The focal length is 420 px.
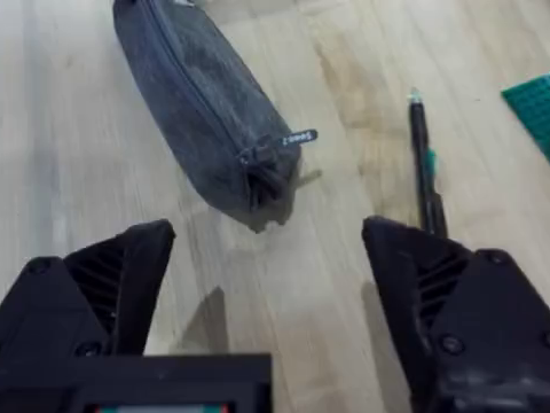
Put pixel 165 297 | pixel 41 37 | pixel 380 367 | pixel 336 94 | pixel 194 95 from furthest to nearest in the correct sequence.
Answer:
pixel 41 37, pixel 336 94, pixel 165 297, pixel 380 367, pixel 194 95

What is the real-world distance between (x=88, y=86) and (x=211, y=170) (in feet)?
0.546

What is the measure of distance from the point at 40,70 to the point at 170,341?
264mm

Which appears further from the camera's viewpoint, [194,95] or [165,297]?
[165,297]

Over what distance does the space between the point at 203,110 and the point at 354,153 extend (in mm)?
131

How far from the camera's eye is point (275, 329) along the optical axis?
0.282 m

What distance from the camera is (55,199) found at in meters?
0.322

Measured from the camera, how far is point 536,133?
1.054 ft

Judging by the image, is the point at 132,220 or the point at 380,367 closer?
the point at 380,367

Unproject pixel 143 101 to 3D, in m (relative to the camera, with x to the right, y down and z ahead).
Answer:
(-0.110, -0.088, 0.348)

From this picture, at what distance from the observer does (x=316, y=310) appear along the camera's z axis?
286mm

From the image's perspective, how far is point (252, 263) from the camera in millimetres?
298

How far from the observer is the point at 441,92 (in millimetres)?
339

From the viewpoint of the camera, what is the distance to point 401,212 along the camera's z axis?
1.004 feet

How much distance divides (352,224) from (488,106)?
5.84 inches

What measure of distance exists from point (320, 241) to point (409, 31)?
0.667 feet

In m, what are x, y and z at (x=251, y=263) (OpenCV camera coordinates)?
(-0.017, 0.040, 0.298)

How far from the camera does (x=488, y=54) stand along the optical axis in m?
0.350

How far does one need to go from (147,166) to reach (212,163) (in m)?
0.087

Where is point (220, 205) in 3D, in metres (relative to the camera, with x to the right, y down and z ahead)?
(-0.040, 0.000, 0.302)

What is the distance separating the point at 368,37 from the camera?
0.361 m

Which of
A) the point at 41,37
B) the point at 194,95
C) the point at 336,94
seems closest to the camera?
the point at 194,95

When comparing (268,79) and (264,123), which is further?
(268,79)
